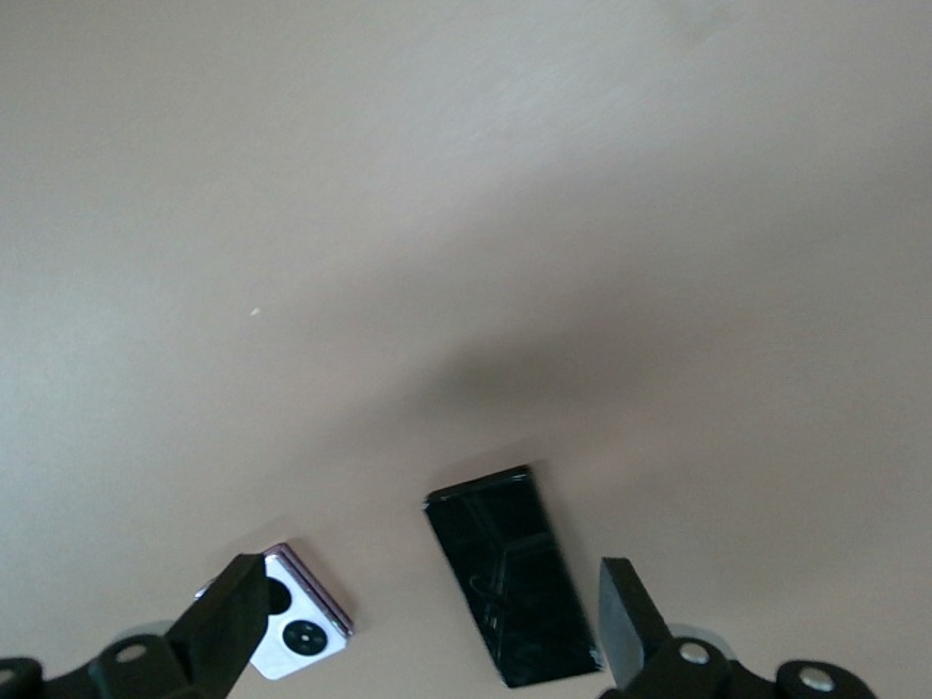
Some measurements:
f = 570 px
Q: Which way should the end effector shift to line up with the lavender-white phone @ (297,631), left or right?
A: From what I can see, left.
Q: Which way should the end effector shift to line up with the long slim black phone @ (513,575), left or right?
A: From what I can see, right.
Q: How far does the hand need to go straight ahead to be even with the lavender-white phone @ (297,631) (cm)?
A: Estimated 20.4cm.
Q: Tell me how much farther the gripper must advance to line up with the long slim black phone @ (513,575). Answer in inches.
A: Around 7.3in to go.
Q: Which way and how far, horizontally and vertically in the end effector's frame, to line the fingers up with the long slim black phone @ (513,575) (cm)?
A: Shift 3.7cm right and 9.4cm down.
